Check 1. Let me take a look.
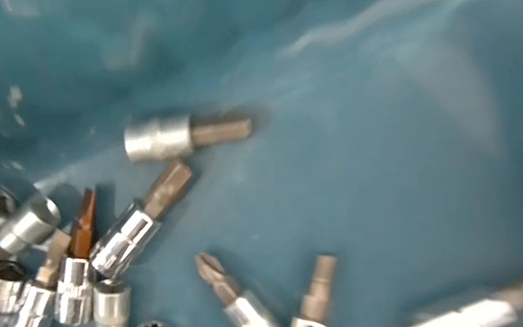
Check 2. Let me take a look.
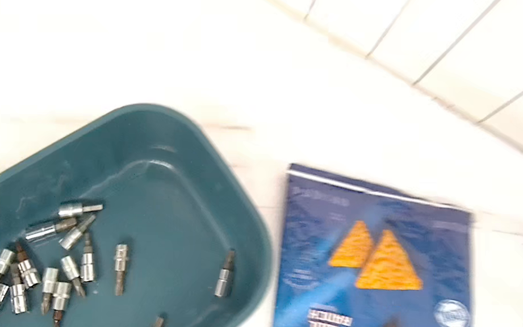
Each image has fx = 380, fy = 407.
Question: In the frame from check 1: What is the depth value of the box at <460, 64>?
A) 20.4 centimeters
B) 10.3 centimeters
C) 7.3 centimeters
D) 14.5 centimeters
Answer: B)

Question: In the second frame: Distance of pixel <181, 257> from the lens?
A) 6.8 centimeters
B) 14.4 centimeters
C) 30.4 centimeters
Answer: C)

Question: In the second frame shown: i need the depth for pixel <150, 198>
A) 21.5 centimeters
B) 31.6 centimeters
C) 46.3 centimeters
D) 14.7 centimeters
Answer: B)

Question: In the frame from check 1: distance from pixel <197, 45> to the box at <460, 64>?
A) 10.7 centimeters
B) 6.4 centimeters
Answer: B)

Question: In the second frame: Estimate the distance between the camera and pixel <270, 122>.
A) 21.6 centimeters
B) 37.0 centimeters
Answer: B)

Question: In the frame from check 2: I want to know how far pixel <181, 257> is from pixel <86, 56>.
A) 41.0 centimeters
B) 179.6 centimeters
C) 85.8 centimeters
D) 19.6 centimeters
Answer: D)

